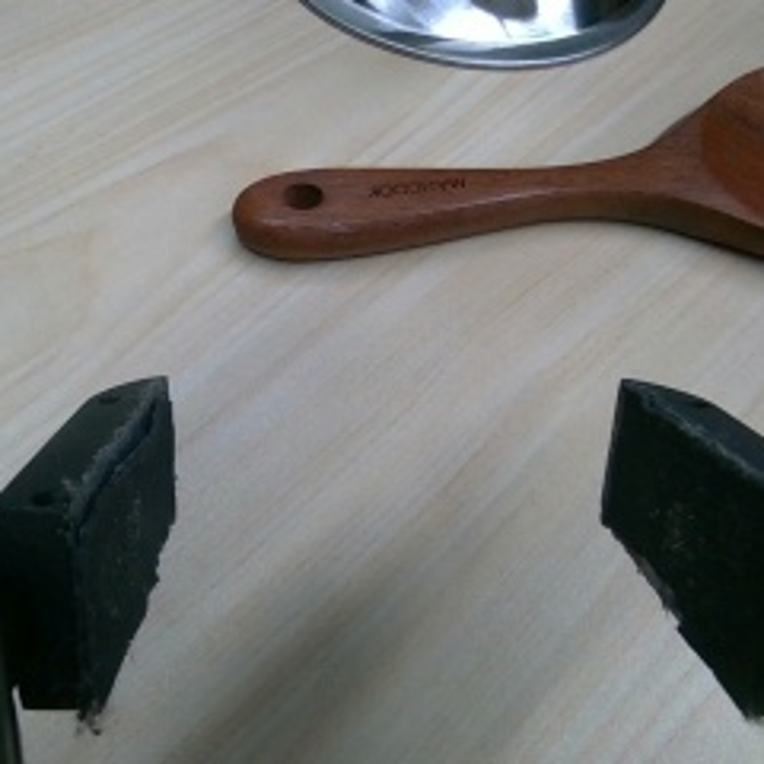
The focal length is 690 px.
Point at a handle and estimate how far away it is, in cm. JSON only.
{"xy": [310, 214], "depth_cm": 16.8}
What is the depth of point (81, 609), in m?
0.069
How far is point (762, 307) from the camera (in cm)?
17.9
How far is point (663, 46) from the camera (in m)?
0.228
